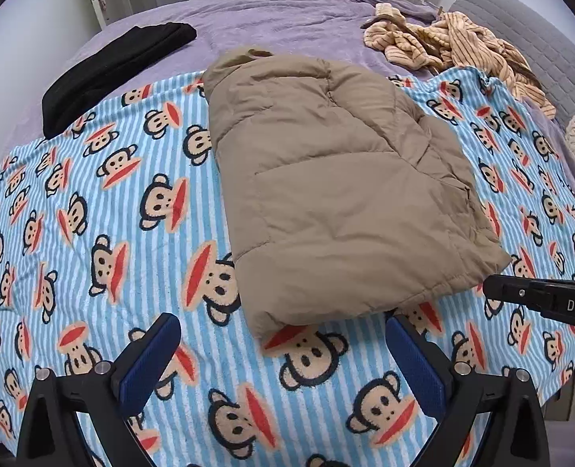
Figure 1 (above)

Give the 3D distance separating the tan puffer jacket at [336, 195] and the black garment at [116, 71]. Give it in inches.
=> 24.0 in
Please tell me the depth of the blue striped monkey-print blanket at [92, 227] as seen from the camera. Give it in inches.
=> 10.1 in
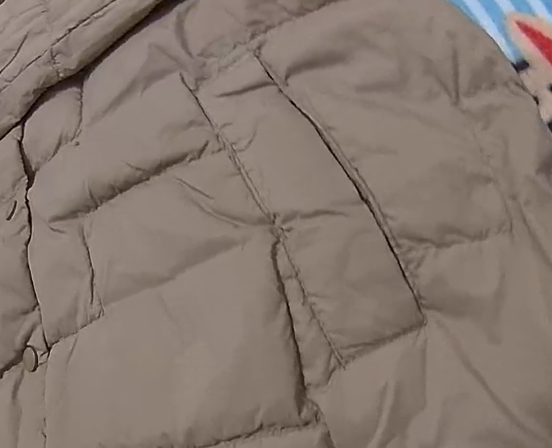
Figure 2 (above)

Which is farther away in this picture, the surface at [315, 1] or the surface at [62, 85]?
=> the surface at [62, 85]
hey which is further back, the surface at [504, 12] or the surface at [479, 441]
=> the surface at [504, 12]
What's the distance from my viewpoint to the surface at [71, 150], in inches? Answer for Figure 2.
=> 9.8 in
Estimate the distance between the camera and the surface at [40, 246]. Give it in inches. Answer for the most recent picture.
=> 9.4 in
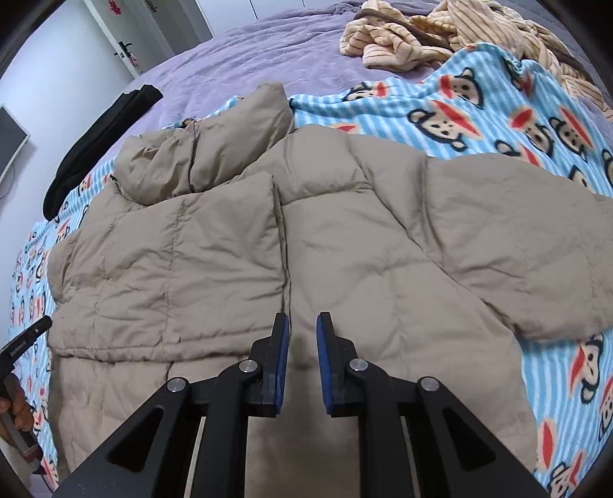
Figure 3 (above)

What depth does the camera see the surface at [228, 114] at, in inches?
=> 7.8 in
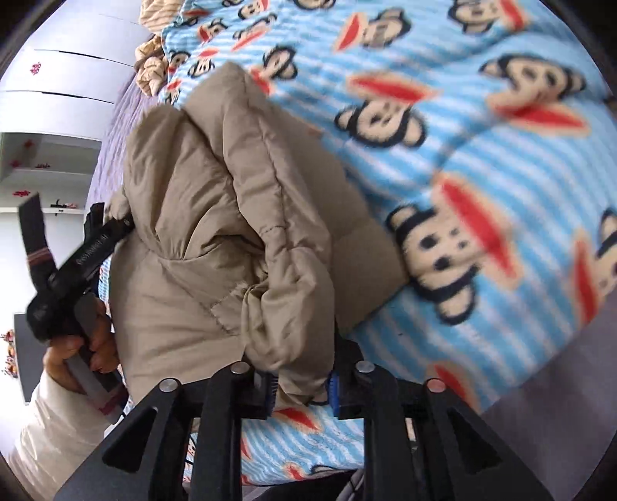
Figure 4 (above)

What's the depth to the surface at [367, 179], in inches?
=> 5.8 in
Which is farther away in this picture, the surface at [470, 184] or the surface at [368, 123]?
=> the surface at [368, 123]
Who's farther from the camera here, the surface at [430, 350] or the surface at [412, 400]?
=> the surface at [430, 350]
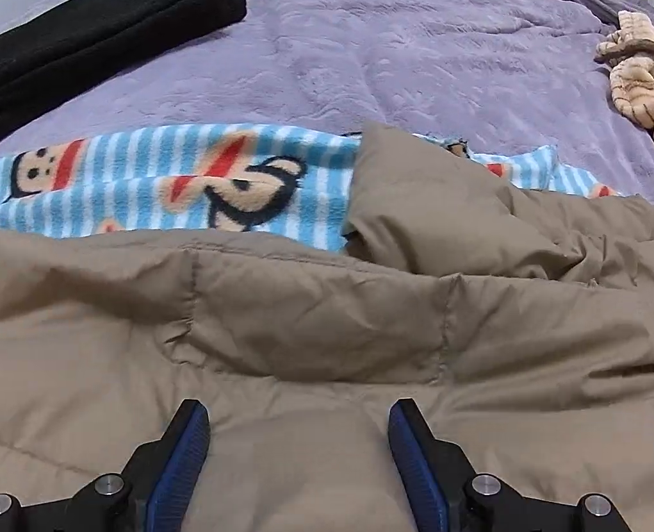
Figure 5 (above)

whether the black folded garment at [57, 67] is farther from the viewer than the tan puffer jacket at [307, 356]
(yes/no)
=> yes
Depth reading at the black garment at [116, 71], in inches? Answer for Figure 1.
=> 15.2 in
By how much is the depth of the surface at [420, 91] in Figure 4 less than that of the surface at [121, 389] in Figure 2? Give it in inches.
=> 2.5 in
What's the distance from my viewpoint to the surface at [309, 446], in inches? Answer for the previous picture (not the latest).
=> 7.1 in
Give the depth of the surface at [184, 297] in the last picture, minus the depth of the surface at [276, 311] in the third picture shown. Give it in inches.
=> -1.1 in
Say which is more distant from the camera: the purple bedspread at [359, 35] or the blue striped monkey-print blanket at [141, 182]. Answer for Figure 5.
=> the purple bedspread
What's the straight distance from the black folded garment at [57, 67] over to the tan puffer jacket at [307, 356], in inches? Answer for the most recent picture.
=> 15.2 in
